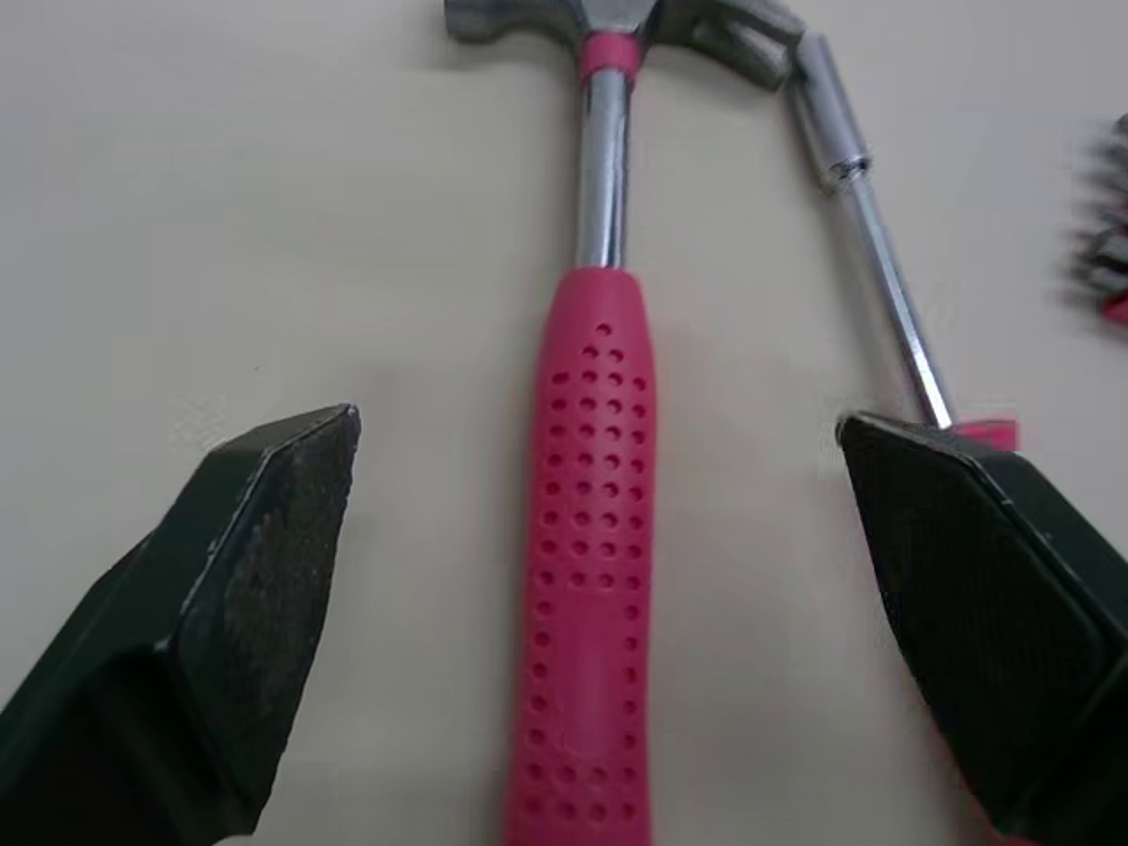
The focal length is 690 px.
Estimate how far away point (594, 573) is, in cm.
10.4
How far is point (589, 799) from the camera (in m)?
0.092
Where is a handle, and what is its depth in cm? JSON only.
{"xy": [577, 779], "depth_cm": 9.4}
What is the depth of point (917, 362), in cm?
12.7
